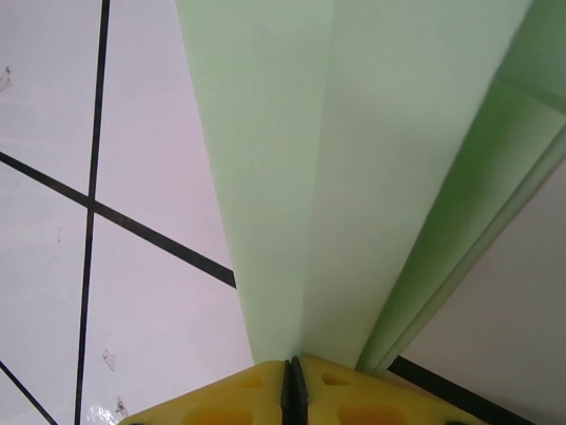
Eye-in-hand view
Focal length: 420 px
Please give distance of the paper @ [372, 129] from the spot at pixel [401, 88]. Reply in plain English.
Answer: The segment joining the paper @ [372, 129] and the spot at pixel [401, 88] has a length of 0.3 inches.
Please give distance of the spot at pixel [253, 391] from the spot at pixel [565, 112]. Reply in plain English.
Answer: The segment joining the spot at pixel [253, 391] and the spot at pixel [565, 112] has a length of 2.6 inches.
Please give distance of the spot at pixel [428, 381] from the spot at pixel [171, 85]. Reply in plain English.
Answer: The segment joining the spot at pixel [428, 381] and the spot at pixel [171, 85] has a length of 3.6 inches.
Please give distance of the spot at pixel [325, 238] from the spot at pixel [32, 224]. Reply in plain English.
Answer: The segment joining the spot at pixel [325, 238] and the spot at pixel [32, 224] has a length of 5.2 inches.
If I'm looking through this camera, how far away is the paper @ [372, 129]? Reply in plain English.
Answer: The picture puts the paper @ [372, 129] at a depth of 2.9 inches.
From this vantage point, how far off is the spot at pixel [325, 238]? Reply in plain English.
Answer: The distance between the camera and the spot at pixel [325, 238] comes out to 3.3 inches.
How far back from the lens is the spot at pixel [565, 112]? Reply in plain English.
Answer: The picture puts the spot at pixel [565, 112] at a depth of 2.3 inches.
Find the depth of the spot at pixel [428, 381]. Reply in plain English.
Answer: The camera sees the spot at pixel [428, 381] at a depth of 3.0 inches.
